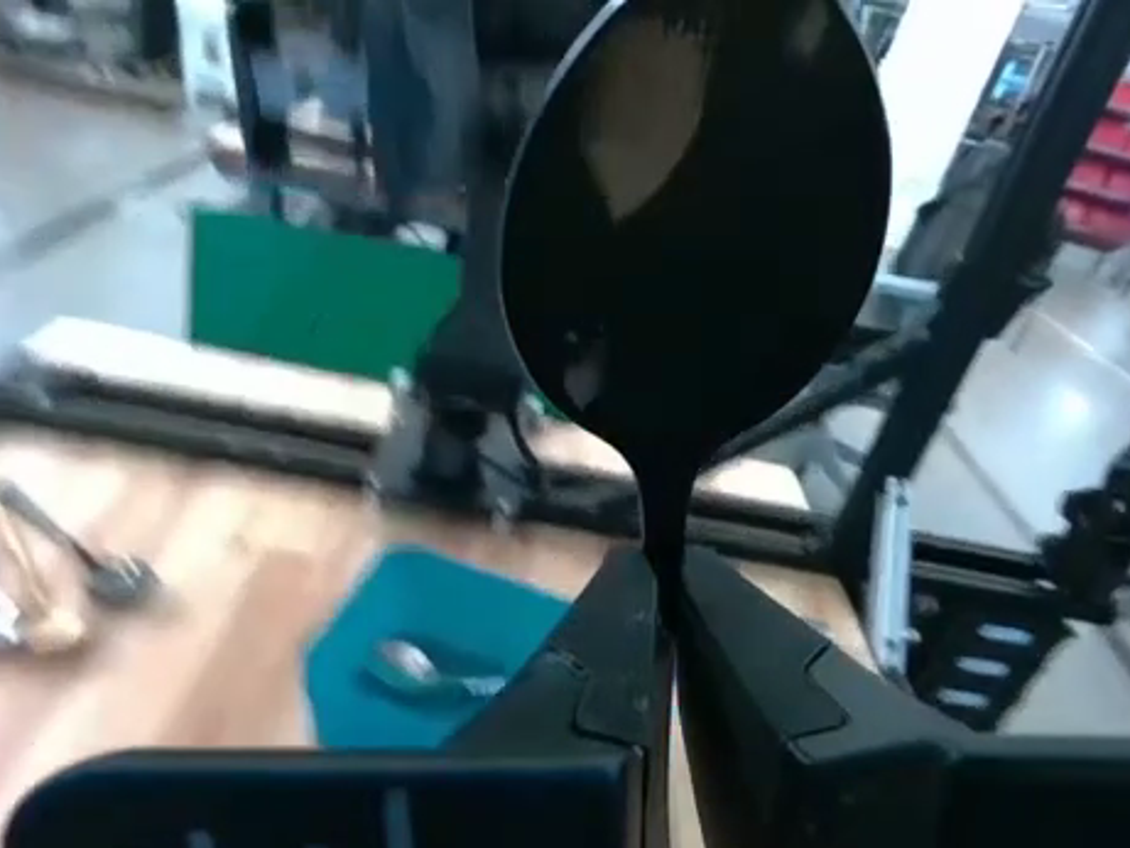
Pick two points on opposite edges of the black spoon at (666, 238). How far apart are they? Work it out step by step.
Real size ≈ 4.5 cm
Endpoints: (526, 143), (830, 349)
Size in pixels = √((830 - 526)² + (349 - 143)²) = 367 px
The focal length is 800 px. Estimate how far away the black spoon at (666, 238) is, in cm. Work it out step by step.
Distance = focal length · real size / size in pixels = 800 · 4.5 / 367 = 9.8 cm
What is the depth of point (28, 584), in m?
0.508
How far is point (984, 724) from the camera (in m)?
0.803
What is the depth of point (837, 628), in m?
0.662
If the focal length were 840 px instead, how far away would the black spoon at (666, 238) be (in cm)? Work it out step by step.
Distance = focal length · real size / size in pixels = 840 · 4.5 / 367 = 10.3 cm
